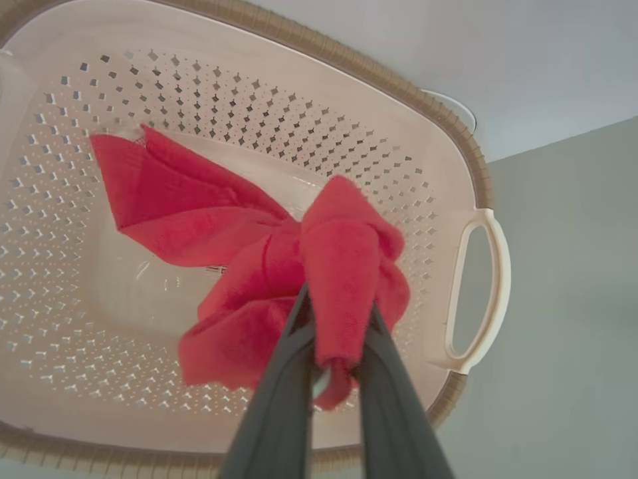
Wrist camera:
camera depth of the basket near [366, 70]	215 mm.
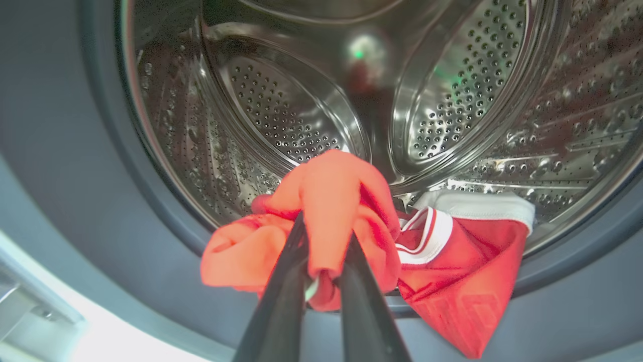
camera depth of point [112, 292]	136 mm.
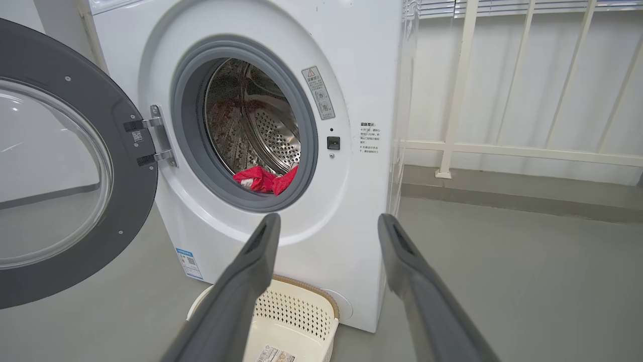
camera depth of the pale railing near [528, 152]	1094 mm.
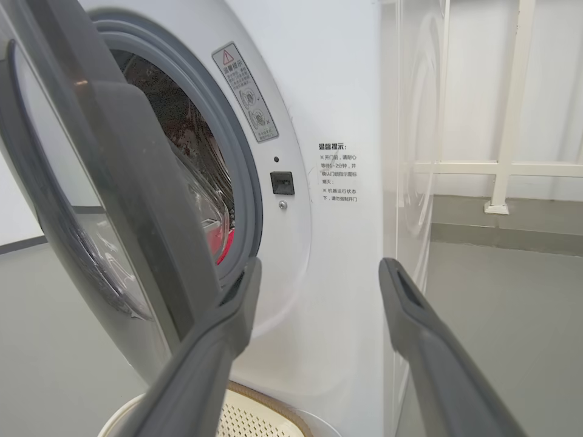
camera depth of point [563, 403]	469 mm.
